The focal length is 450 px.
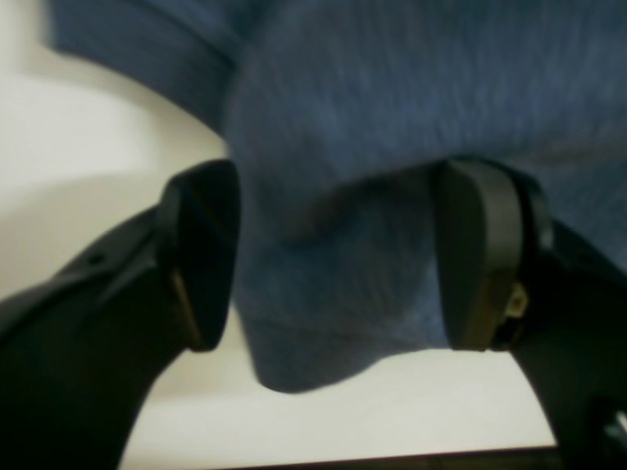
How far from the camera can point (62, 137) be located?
176 millimetres

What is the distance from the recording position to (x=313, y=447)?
184mm

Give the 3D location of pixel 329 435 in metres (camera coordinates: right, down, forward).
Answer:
(0.007, 0.079, 0.180)

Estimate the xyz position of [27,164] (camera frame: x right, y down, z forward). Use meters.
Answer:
(-0.113, -0.028, 0.185)

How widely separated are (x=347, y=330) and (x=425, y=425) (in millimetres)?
67

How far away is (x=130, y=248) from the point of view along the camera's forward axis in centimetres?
8.2

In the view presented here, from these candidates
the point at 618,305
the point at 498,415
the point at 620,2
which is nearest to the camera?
the point at 618,305

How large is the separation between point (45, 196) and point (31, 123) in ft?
0.10

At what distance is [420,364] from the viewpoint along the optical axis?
15.8 cm

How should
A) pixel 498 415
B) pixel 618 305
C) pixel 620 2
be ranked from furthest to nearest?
1. pixel 498 415
2. pixel 620 2
3. pixel 618 305

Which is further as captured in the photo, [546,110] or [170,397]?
[170,397]

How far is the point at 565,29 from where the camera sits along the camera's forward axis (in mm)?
99

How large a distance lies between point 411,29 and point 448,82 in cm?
1.5

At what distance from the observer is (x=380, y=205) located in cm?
11.9

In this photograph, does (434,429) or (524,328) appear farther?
(434,429)

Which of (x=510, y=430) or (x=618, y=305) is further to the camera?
(x=510, y=430)

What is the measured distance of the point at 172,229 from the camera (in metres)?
0.08

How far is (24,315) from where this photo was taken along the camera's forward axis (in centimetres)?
6.5

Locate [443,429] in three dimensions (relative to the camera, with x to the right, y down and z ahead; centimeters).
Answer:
(4.8, 7.1, 16.3)

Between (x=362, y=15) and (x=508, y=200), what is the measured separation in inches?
2.33

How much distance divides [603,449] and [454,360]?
0.283 feet

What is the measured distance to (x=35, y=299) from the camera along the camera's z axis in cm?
6.8
